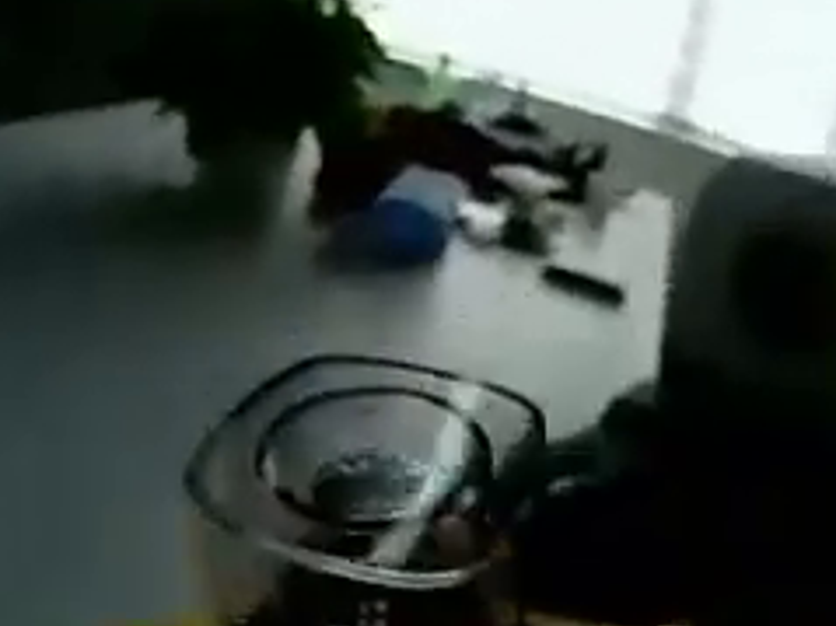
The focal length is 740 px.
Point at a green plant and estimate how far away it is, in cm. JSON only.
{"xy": [260, 54], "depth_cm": 90.5}
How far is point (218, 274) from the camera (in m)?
0.808
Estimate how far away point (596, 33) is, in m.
2.048
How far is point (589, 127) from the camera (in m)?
2.108
